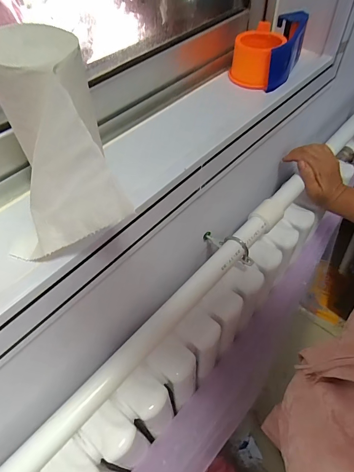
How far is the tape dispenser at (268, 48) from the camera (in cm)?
49.5
